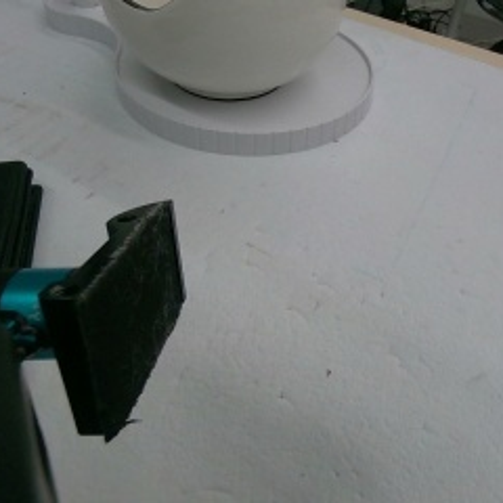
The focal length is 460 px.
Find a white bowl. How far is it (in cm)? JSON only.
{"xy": [231, 47], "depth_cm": 21.9}
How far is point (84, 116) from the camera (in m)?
0.26
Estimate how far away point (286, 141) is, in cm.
25.4
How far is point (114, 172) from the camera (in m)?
0.23
